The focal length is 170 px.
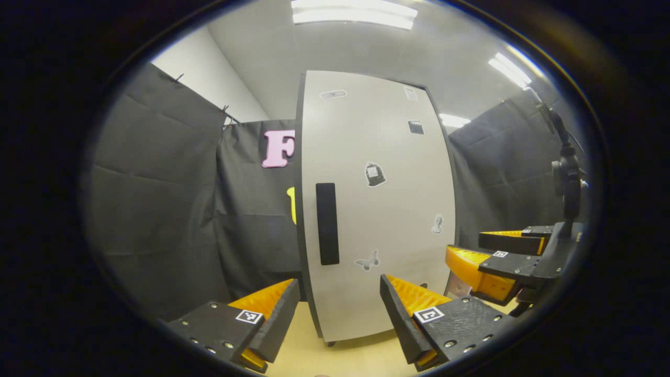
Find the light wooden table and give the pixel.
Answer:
[324,361]

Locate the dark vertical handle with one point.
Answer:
(327, 224)

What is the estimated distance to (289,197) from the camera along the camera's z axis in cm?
46.4

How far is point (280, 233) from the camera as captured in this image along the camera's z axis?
446 mm

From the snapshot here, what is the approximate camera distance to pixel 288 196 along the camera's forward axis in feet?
1.523
